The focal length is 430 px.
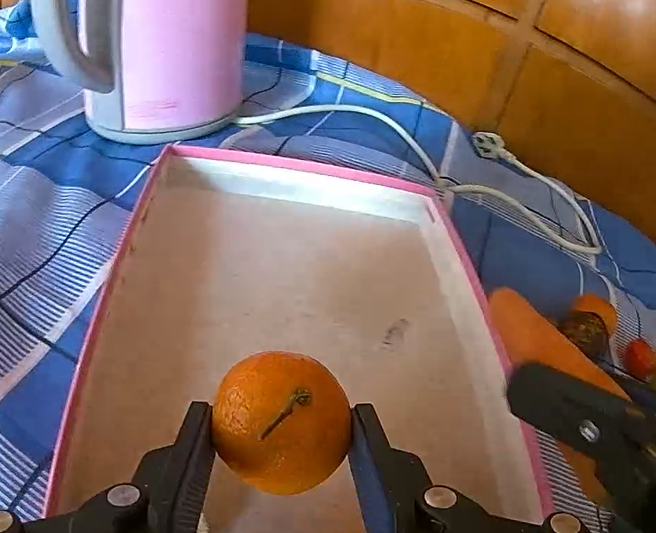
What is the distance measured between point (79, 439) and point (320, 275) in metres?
0.154

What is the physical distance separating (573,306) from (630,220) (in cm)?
31.8

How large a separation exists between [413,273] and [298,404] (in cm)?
17.6

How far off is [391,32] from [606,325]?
0.358 m

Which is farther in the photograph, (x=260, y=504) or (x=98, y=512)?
(x=260, y=504)

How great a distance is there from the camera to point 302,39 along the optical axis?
0.444 meters

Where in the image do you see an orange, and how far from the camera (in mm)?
[281, 420], 97 mm

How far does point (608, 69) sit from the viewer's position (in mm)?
374

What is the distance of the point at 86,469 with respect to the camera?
12.2cm

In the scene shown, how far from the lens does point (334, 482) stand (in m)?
0.156

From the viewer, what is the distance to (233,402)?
10.1 centimetres

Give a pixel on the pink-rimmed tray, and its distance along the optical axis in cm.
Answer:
(283, 178), 27.5 cm

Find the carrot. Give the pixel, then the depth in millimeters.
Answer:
(535, 332), 132 millimeters

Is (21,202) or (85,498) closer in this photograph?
(85,498)

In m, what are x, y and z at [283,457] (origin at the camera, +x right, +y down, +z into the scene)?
(-0.010, 0.046, 0.095)

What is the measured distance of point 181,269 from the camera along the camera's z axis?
8.46 inches

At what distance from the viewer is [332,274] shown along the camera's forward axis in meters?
0.243

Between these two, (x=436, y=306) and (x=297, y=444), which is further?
(x=436, y=306)

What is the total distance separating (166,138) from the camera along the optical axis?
1.007 ft

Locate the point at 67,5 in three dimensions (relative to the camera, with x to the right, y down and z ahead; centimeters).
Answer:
(-15.1, -16.5, 19.0)
